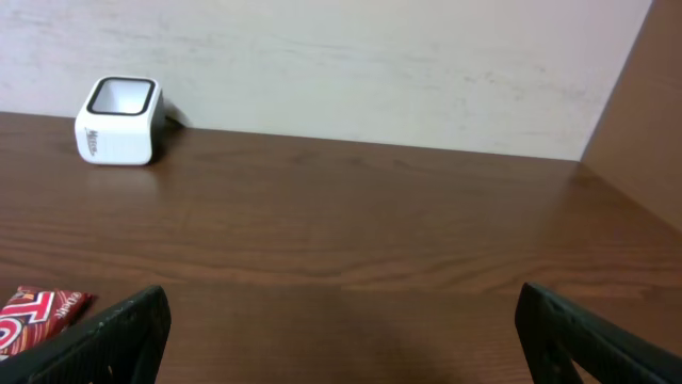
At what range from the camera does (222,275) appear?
30.5 centimetres

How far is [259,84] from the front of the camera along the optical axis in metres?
0.54

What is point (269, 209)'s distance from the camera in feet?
1.30

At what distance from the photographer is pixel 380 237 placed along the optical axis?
1.229 feet

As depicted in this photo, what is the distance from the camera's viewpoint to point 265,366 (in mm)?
238

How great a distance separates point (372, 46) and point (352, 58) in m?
0.03

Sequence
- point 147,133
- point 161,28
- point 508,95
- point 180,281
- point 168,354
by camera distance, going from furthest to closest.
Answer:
point 508,95
point 161,28
point 147,133
point 180,281
point 168,354

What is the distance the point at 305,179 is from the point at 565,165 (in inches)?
18.26

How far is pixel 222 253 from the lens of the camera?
328 mm

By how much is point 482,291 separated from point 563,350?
26.2cm

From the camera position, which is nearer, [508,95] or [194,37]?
[194,37]

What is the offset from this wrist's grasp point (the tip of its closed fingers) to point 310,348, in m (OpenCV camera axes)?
(-0.020, 0.081, 0.159)

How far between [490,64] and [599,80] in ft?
0.61

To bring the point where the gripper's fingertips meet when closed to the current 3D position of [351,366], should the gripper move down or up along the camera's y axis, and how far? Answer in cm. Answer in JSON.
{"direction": "down", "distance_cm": 9.0}

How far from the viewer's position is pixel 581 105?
0.57 metres

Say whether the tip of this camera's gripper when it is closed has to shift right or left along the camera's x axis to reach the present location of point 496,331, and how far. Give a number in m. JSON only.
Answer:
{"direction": "right", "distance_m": 0.131}

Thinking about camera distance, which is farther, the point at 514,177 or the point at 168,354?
the point at 514,177

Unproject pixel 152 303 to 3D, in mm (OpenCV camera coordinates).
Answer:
(-47, 28, 87)

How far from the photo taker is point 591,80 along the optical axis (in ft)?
1.82

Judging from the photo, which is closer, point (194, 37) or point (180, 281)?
point (180, 281)

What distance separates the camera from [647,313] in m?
0.32

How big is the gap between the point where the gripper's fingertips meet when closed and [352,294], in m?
0.21

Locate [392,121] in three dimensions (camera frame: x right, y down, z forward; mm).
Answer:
(91, -115, 575)

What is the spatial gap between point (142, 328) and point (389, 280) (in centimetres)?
26.2

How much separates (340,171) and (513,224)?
0.766 feet

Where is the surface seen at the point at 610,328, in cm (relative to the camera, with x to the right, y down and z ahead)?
(5.4, 2.7, 6.8)

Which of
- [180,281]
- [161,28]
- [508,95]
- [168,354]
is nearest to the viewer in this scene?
[168,354]
